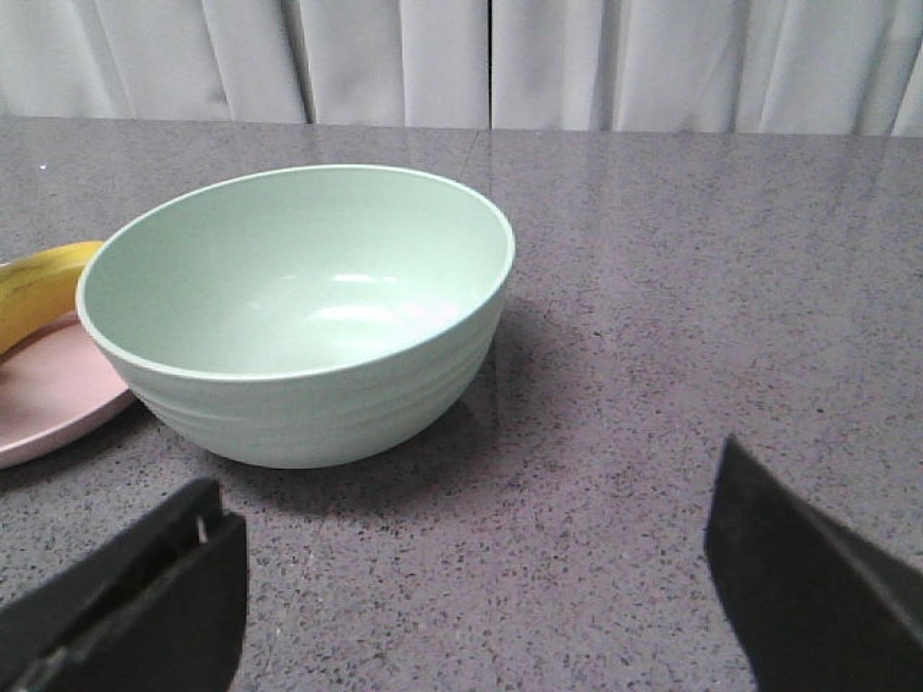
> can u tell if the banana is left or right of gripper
Pretty sure it's left.
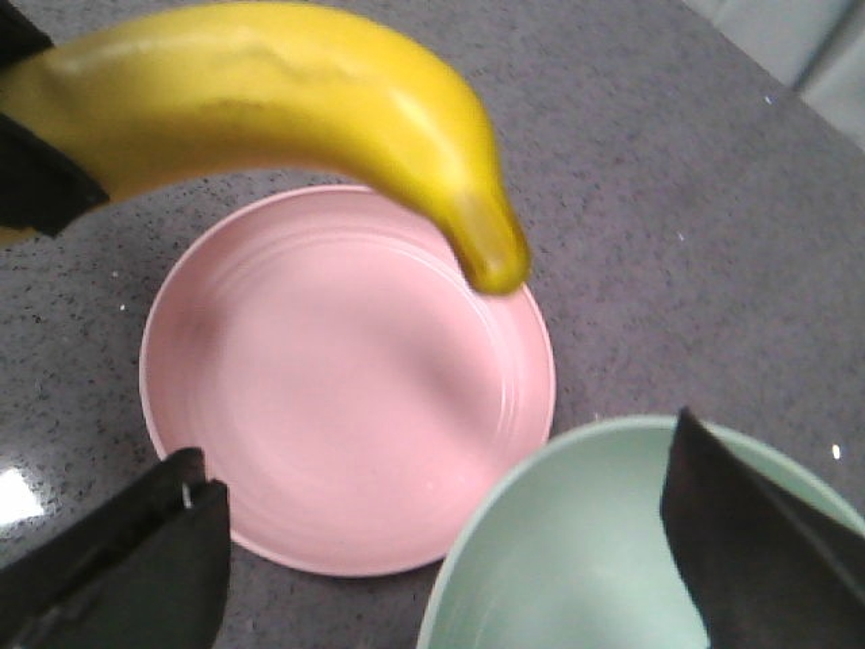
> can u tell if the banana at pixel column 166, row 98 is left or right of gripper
Pretty sure it's left.
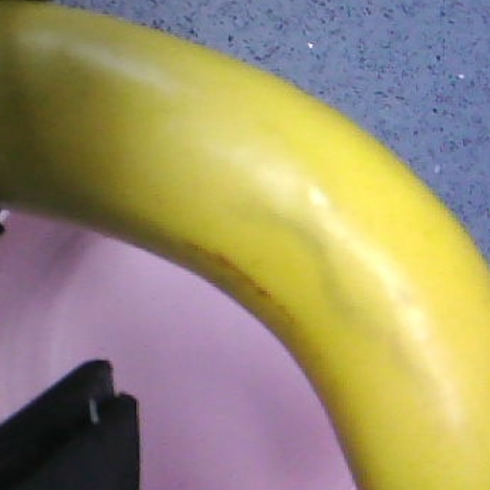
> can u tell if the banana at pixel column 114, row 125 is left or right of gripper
Pretty sure it's left.
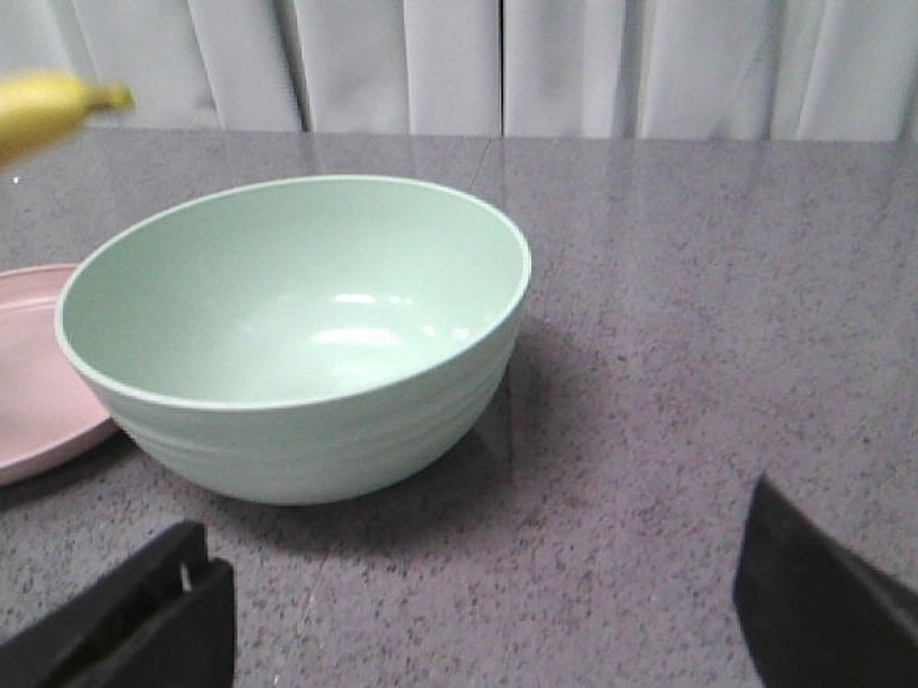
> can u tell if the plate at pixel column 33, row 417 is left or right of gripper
Pretty sure it's left.
